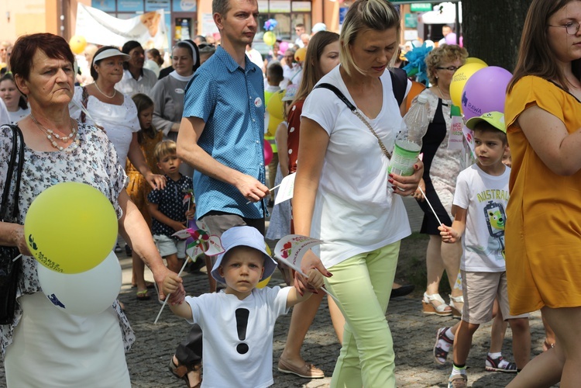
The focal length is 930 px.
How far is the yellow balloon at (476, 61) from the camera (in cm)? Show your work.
Edges: (465, 62), (487, 64)
True span ~ 17.9 cm
Span in pixels = sqrt((487 - 465)**2 + (64 - 62)**2) = 22 px
Distance from the camera = focal length * true span / span in pixels = 930 * 17.9 / 22 = 756.7 cm
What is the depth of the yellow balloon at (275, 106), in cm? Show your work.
Edges: (282, 90), (280, 119)
True span ~ 34.7 cm
Span in pixels = sqrt((282 - 280)**2 + (119 - 90)**2) = 29 px
Distance from the camera = focal length * true span / span in pixels = 930 * 34.7 / 29 = 1112.8 cm
